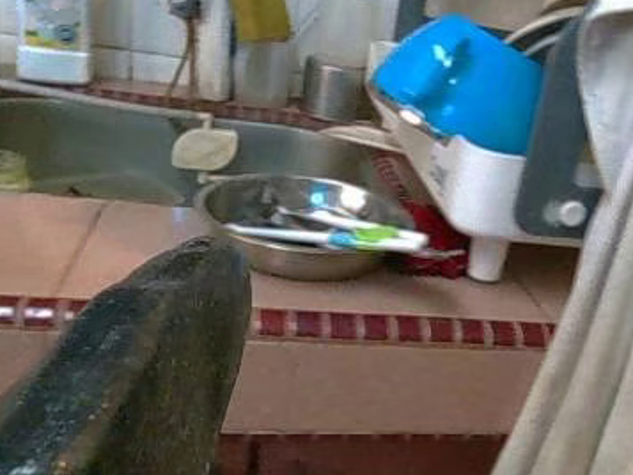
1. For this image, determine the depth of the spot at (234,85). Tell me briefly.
About 84.1 cm.
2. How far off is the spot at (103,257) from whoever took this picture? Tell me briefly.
Roughly 44.2 cm.
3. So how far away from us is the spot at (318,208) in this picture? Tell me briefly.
About 50.4 cm.
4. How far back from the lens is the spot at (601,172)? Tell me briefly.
I'd say 37.7 cm.
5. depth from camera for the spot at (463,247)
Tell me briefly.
About 47.9 cm from the camera.
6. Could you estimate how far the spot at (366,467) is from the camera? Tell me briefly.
It's 50.1 cm away.
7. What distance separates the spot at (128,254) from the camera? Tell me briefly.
45.1 cm.
